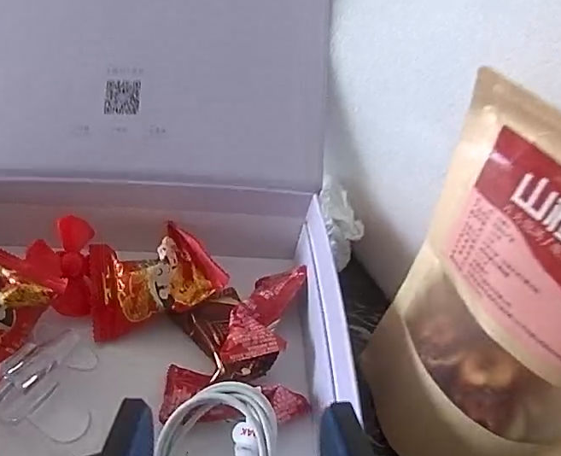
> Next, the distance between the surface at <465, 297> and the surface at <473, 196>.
4.2 centimeters
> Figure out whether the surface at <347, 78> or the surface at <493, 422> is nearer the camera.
the surface at <493, 422>
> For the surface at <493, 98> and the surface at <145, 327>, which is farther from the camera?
the surface at <145, 327>
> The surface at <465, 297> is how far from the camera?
20.7 centimeters
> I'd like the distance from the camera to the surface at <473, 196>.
19.4 centimeters
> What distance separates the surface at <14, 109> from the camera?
25.9 centimeters
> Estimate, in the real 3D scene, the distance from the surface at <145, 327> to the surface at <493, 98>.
20.4 centimeters
